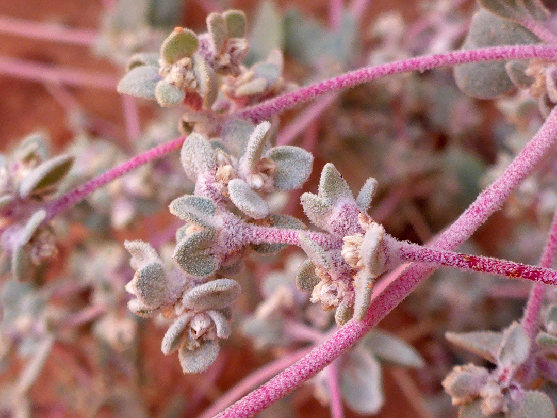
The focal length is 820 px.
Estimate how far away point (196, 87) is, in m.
0.10
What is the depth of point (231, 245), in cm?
9.7
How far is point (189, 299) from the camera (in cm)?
9.8
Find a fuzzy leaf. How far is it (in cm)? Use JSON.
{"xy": [491, 70], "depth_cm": 11.9}
